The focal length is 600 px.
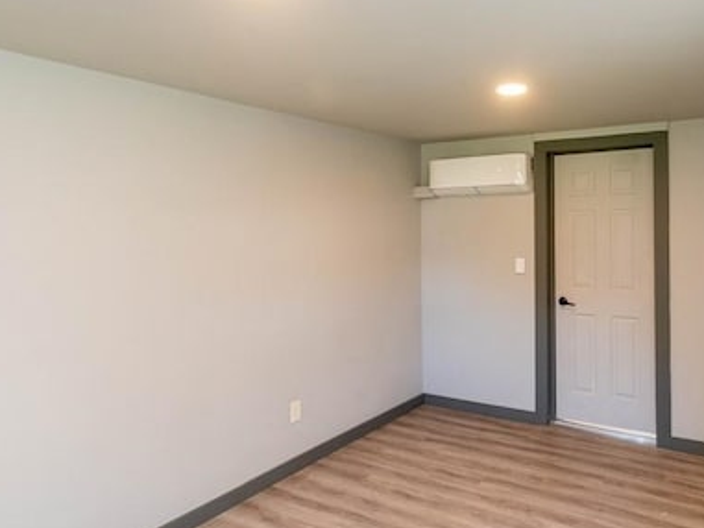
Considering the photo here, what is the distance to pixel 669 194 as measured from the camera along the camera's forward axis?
146 inches

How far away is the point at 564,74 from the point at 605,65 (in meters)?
0.20

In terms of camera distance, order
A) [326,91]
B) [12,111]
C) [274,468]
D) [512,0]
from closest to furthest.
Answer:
[512,0] < [12,111] < [326,91] < [274,468]

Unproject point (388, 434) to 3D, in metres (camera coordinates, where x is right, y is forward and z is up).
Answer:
(0.28, 4.28, -1.23)

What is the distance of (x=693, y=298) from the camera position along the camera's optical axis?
3.62m

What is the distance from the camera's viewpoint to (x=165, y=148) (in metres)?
2.98

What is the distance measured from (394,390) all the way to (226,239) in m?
2.00

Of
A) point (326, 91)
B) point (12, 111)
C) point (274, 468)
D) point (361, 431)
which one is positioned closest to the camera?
point (12, 111)

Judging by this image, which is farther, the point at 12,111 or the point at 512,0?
the point at 12,111

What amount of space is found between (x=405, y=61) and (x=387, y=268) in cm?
223

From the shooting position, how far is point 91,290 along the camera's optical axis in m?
2.69

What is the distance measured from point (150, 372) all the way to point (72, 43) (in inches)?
56.0

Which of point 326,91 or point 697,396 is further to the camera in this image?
point 697,396

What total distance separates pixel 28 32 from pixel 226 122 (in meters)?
1.14

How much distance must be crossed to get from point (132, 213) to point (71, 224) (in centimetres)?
29

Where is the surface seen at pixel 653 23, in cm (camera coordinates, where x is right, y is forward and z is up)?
(101, 194, 81)

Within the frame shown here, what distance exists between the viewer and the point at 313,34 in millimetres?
2166

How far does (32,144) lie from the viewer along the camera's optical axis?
2503 mm

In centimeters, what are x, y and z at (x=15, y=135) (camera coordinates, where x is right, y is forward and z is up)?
(-126, 246, 48)

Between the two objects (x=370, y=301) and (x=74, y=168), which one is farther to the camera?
(x=370, y=301)

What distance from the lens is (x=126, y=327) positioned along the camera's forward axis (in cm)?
281

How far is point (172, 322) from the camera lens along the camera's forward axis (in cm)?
301

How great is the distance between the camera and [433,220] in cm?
483
